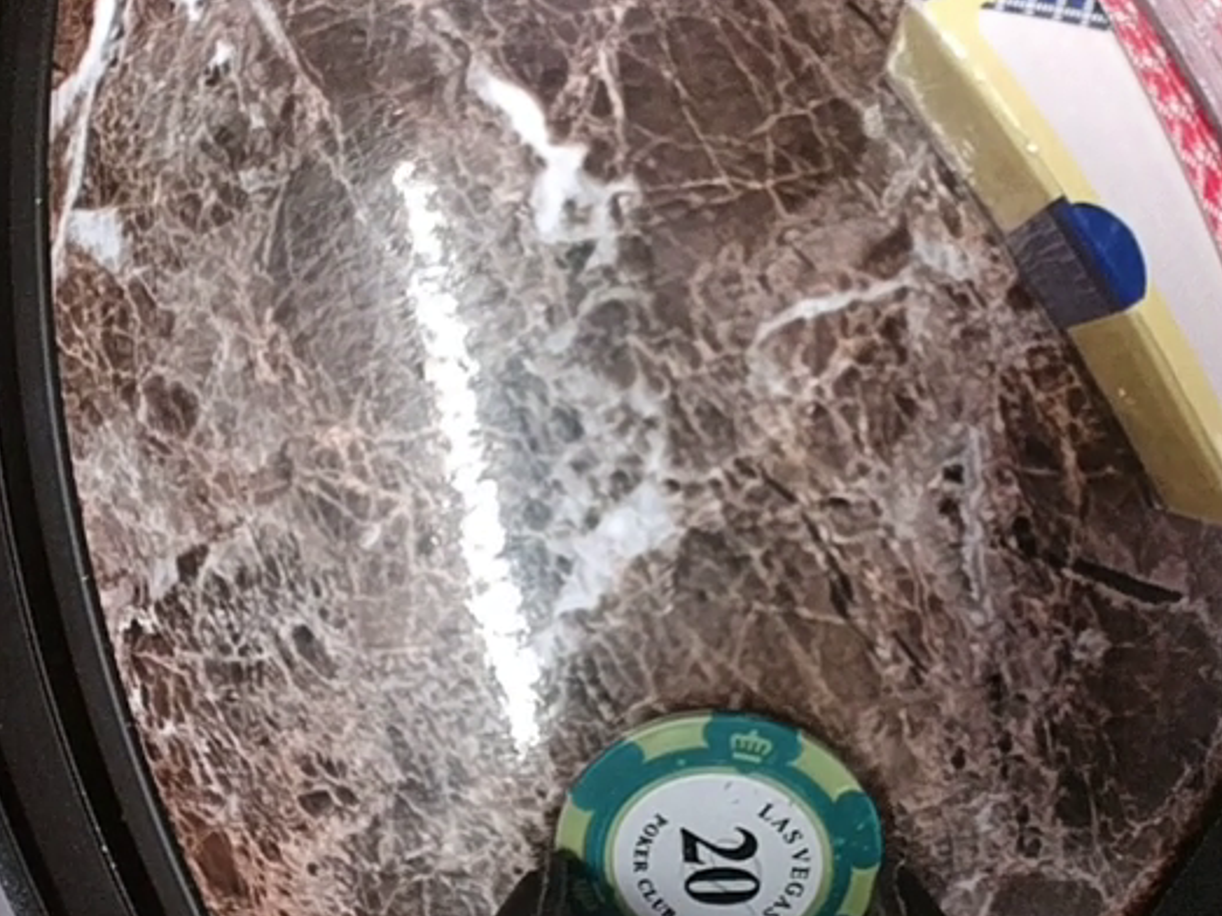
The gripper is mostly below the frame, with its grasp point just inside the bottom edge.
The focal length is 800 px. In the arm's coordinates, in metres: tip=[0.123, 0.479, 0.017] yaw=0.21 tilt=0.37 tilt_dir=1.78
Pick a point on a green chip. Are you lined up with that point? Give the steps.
Green chip: at (723, 837)
Going straight down, the gripper lands at: (717, 905)
Offset right in the image ≈ 0.001 m
Offset up in the image ≈ 0.012 m
Image right, in the arm's axes = (cos(yaw), sin(yaw)) = (cos(0.21), sin(0.21)) = (0.978, 0.208)
Image up, in the arm's axes = (-sin(yaw), cos(yaw)) = (-0.208, 0.978)
Move = offset right × image right + offset up × image up = 0.001 × (0.978, 0.208) + 0.012 × (-0.208, 0.978) = (-0.002, 0.012) m
Target = tip + move = (0.123, 0.479) + (-0.002, 0.012) = (0.121, 0.491) m
Length of the move = √((-0.002)² + 0.012²) = 0.012 m
Lined up (within 0.02 m)? 0.012 < 0.02, so yes
